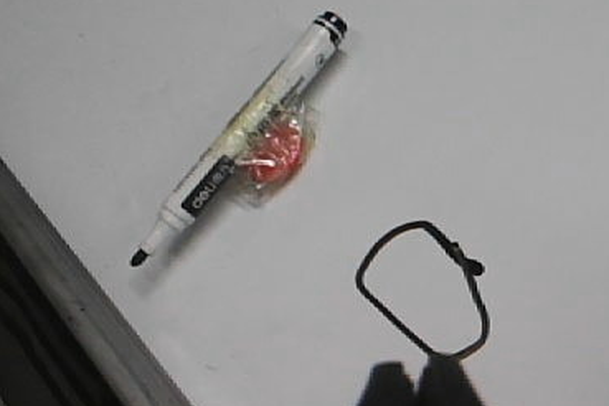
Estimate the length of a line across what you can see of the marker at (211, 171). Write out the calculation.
True size ≈ 13.9 cm
Edge pixels: (133, 264), (341, 18)
Size in the image = √((341 - 133)² + (264 - 18)²) = 322 px
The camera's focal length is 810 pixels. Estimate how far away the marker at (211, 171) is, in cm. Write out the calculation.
Distance from the camera = focal length × true size / size in the image = 810 × 13.9 / 322 = 35.0 cm
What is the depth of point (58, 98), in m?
0.42
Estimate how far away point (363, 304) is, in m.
0.32
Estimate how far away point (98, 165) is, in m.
0.39
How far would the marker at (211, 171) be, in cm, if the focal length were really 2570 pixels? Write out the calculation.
Distance from the camera = focal length × true size / size in the image = 2570 × 13.9 / 322 = 110.9 cm
